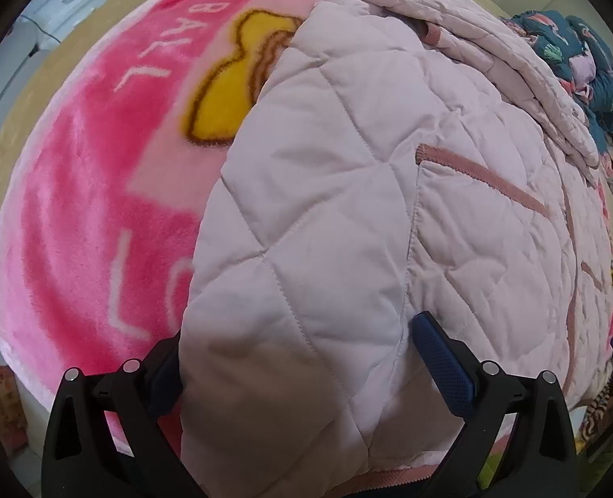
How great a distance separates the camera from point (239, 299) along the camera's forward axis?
82mm

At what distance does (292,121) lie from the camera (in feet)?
0.323

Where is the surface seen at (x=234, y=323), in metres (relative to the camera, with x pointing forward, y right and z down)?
(0.081, -0.025, 0.026)

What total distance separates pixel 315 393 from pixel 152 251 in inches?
3.76

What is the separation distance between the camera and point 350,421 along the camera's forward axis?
8.8 centimetres

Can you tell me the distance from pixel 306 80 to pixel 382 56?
6.3 centimetres

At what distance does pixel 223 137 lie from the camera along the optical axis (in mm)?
123

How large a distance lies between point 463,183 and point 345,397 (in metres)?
0.115

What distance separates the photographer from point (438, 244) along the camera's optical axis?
0.316ft

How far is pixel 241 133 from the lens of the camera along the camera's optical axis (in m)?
0.101

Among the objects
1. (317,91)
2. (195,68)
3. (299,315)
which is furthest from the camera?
(195,68)

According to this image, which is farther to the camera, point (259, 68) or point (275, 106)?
point (259, 68)

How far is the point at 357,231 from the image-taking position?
0.088m

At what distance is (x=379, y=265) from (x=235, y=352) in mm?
61

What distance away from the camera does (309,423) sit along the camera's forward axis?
0.270 feet

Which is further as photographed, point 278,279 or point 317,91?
point 317,91

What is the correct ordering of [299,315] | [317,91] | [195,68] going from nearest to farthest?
[299,315], [317,91], [195,68]

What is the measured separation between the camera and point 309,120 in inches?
3.90

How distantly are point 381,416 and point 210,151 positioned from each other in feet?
0.523

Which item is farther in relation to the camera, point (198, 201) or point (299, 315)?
point (198, 201)

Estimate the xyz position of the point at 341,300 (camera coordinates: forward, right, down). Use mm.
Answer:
(83, 12, 18)

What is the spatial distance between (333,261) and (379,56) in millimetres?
135

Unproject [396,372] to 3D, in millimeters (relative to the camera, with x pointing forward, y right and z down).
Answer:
(96, 40, 55)
